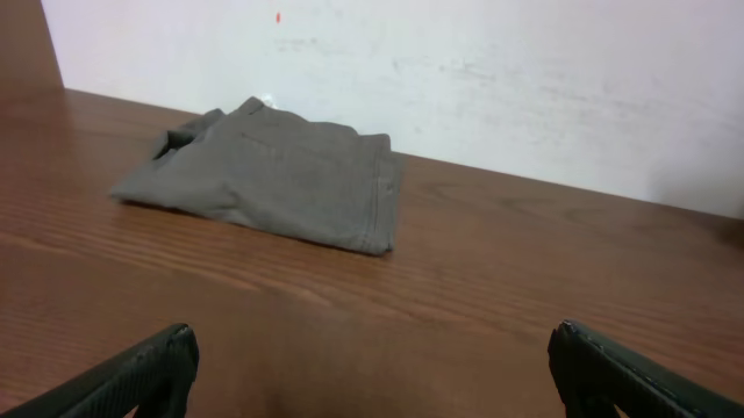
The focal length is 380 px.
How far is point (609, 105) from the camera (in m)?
0.54
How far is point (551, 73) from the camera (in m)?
0.53
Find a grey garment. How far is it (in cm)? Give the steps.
Position in the image: (264, 170)
Edge pixels: (158, 142), (397, 195)
Size in the image = sqrt((397 - 158)^2 + (195 - 142)^2) = 245 px
Real size ≈ 28.7 cm
Distance = focal length * real size / size in the image = 380 * 28.7 / 245 = 44.5 cm
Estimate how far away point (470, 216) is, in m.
0.48
